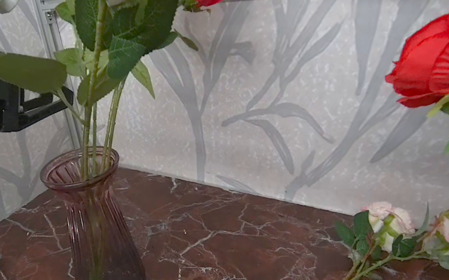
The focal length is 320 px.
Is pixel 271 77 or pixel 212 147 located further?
pixel 212 147

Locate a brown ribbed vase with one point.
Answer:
[102, 250]

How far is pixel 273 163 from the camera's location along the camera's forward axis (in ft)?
2.268

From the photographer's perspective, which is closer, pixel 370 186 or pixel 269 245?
pixel 269 245

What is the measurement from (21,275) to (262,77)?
1.799 feet

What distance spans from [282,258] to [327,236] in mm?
96

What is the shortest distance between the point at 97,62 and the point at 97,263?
0.881ft

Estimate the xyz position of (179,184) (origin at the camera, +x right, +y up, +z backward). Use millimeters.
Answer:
(-108, -99, -731)

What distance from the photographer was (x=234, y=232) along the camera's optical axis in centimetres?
58.7

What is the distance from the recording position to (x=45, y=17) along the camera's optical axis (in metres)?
0.754

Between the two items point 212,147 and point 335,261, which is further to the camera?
point 212,147

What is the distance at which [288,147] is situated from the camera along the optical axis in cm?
66.8

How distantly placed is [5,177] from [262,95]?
631 mm

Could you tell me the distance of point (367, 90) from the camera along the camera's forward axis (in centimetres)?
58.4

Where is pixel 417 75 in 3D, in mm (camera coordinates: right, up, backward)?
(153, 47, -304)

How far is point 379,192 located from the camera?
63.1cm

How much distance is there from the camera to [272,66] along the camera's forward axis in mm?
625

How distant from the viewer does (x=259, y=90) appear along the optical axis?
2.132 ft
